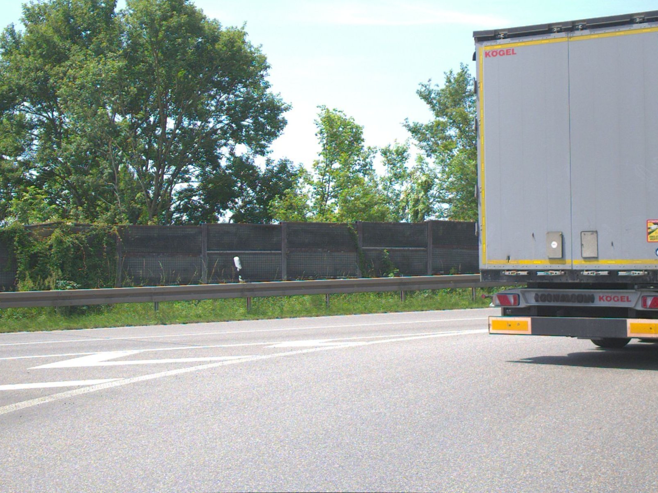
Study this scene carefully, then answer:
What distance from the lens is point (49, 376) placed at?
625 inches

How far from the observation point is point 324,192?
38.7m

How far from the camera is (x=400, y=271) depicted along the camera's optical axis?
33049 mm

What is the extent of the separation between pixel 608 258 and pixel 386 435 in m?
5.61

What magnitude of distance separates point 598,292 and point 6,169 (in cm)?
2731

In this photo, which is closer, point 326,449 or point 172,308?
point 326,449

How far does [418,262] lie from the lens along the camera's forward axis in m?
33.5

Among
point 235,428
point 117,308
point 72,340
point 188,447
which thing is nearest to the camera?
point 188,447

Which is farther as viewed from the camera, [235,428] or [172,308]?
[172,308]

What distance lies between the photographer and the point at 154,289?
28.3m

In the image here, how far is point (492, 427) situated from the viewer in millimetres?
11243

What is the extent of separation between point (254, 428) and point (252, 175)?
32046 mm

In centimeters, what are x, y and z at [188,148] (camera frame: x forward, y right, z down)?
(4711, -471, -324)

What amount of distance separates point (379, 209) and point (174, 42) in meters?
10.7

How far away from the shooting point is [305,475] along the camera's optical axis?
29.1ft

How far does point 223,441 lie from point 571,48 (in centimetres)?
742

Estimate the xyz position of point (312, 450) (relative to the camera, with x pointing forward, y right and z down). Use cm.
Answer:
(1000, -12, 144)

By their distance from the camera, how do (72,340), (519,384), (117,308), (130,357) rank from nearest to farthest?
(519,384) → (130,357) → (72,340) → (117,308)

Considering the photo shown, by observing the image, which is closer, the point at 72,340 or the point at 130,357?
the point at 130,357

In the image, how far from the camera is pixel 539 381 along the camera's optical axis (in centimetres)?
1506

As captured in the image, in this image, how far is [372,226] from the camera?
32.9 m

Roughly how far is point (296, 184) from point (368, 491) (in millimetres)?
34315

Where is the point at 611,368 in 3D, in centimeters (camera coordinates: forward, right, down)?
(1630, 326, 140)
